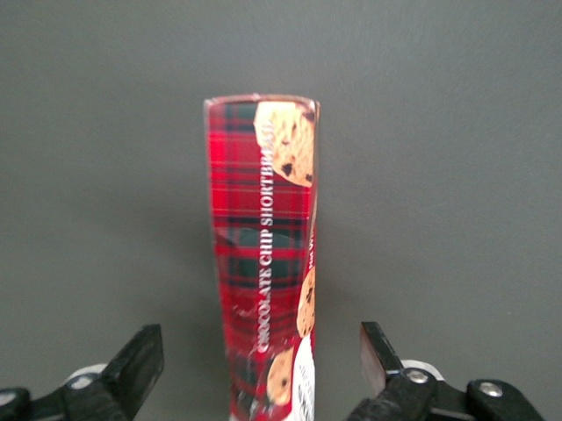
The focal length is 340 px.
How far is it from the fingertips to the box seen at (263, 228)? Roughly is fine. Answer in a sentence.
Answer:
The straight-line distance between the gripper tips and the box seen at (263, 228) is 5 centimetres.
